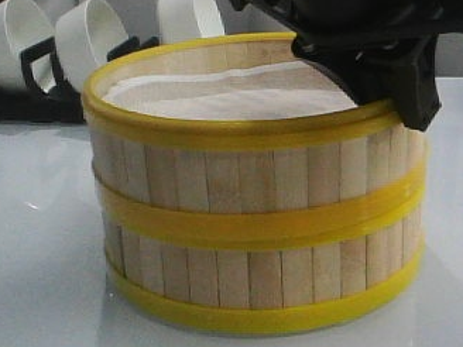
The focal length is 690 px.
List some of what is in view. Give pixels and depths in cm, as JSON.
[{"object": "bamboo steamer tray yellow rim", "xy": [247, 136], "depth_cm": 35.1}, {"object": "grey armchair", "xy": [459, 55], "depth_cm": 108.2}]
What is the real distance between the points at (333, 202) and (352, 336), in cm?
8.5
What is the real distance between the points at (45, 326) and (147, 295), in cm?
6.5
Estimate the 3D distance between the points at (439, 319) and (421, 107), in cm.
13.3
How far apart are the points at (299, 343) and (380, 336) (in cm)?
4.7
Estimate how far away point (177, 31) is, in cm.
72.6
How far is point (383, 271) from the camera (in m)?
0.419
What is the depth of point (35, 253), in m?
0.504
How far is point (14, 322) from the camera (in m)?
0.420
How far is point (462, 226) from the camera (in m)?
0.538
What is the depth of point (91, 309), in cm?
43.3
